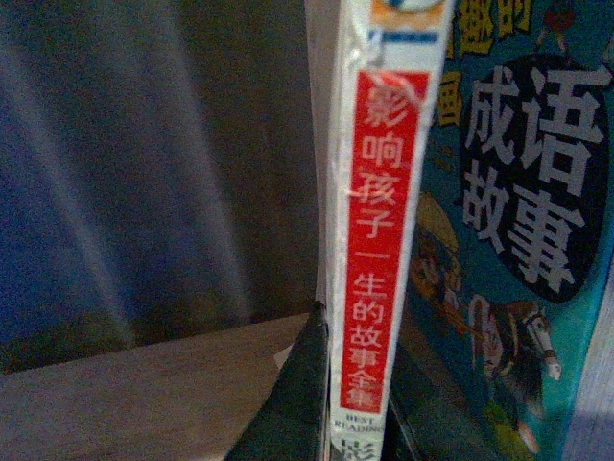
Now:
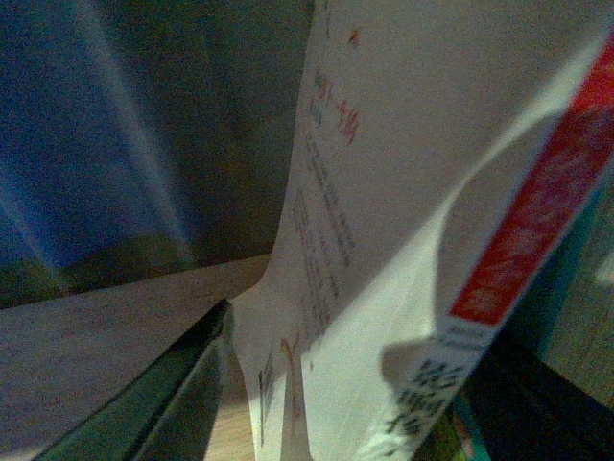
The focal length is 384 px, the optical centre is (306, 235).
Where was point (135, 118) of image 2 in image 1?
[206, 193]
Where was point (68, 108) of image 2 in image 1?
[154, 184]
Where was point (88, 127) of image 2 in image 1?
[167, 200]
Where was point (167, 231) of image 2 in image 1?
[220, 288]
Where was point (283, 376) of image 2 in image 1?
hidden
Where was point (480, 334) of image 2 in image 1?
on the gripper
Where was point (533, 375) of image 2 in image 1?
on the gripper
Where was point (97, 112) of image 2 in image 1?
[176, 188]
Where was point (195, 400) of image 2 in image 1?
on the gripper
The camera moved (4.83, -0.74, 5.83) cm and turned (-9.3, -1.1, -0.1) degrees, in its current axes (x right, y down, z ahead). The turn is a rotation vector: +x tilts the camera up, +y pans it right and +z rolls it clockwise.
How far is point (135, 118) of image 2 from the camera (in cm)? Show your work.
Same point in image 1: (206, 193)
Lens distortion: small
Corrected for the turn = (206, 193) rotated by (9.3, 1.1, 0.1) degrees = (211, 128)
Shift in x = 211 - 135 = 76 px
Pixels from centre = 211 - 306 = -95 px
Depth = (focal length × move right - pixels from centre × move ahead) / shift = (384 × 4.83 - (-95) × 5.83) / 76 = (1854.72 - (-553.85)) / 76 = 2408.57 / 76 = 31.7 cm
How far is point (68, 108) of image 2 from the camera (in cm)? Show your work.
Same point in image 1: (154, 184)
Lens distortion: small
Corrected for the turn = (154, 184) rotated by (9.3, 1.1, 0.1) degrees = (157, 119)
Shift in x = 157 - 68 = 89 px
Pixels from centre = 157 - 306 = -149 px
Depth = (focal length × move right - pixels from centre × move ahead) / shift = (384 × 4.83 - (-149) × 5.83) / 89 = (1854.72 - (-868.67)) / 89 = 2723.39 / 89 = 30.6 cm
